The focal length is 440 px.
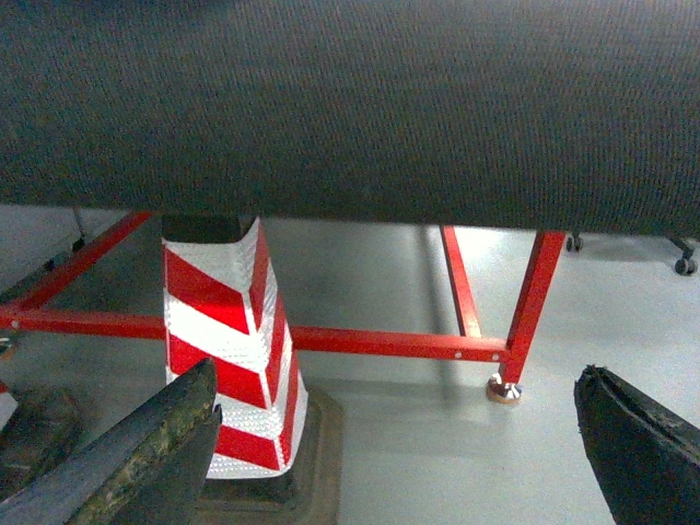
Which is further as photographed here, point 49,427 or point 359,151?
point 49,427

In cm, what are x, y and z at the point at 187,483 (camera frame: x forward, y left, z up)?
(8.2, 3.2, -4.0)

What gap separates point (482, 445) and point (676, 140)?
34.21 inches

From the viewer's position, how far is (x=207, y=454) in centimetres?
9.1

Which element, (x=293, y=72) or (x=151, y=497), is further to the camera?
(x=293, y=72)

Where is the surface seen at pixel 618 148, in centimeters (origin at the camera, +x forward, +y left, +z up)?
(12.8, -7.7, 3.6)

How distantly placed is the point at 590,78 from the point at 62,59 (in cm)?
15.1

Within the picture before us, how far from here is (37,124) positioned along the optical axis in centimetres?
13.3

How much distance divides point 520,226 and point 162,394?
121mm

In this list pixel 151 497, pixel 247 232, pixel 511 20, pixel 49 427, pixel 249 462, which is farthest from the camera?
pixel 49 427

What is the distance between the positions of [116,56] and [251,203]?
56 mm

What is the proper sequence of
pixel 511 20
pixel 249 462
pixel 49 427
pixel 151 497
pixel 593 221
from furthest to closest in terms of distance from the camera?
pixel 49 427 → pixel 249 462 → pixel 593 221 → pixel 511 20 → pixel 151 497

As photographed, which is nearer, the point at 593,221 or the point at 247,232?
the point at 593,221

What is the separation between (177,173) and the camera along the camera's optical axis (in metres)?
0.139

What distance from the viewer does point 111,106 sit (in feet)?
0.426

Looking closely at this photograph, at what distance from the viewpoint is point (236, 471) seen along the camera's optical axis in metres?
0.698

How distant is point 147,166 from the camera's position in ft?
0.456

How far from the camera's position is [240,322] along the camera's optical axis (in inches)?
23.02

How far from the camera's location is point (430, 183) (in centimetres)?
13.3

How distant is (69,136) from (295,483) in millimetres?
735

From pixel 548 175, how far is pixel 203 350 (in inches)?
22.01

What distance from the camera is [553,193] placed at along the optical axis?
135 mm

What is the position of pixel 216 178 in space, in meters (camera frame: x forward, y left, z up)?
(0.139, 0.045, 0.030)
